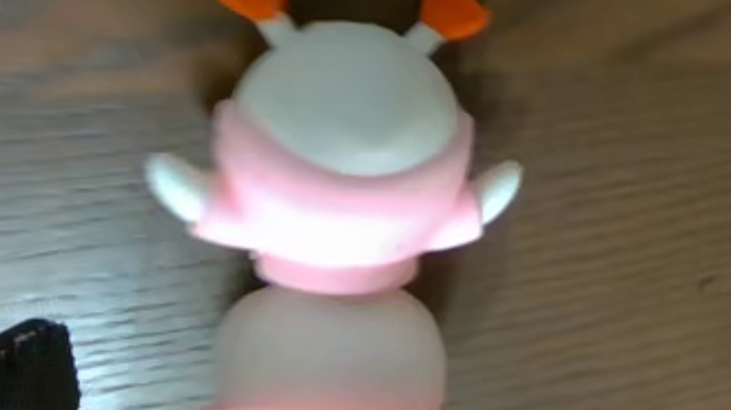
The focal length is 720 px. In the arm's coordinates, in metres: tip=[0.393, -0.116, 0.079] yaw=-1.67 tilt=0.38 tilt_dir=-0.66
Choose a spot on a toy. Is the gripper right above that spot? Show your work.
Toy: pixel (335, 191)
Spot straight below the gripper: (354, 272)
Offset right in the image ~ -0.004 m
Offset up in the image ~ 0.018 m
Image right, in the arm's axes = (cos(yaw), sin(yaw)) = (cos(-1.67), sin(-1.67)) = (-0.099, -0.995)
Image up, in the arm's axes = (-sin(yaw), cos(yaw)) = (0.995, -0.099)
Move = offset right * image right + offset up * image up = -0.004 * (-0.099, -0.995) + 0.018 * (0.995, -0.099) = (0.018, 0.002) m
Target = tip + move = (0.393, -0.116) + (0.018, 0.002) = (0.411, -0.114) m
Length of the move = sqrt(0.018**2 + 0.002**2) = 0.018 m
Lined up (within 0.02 m)? 0.018 < 0.02, so yes
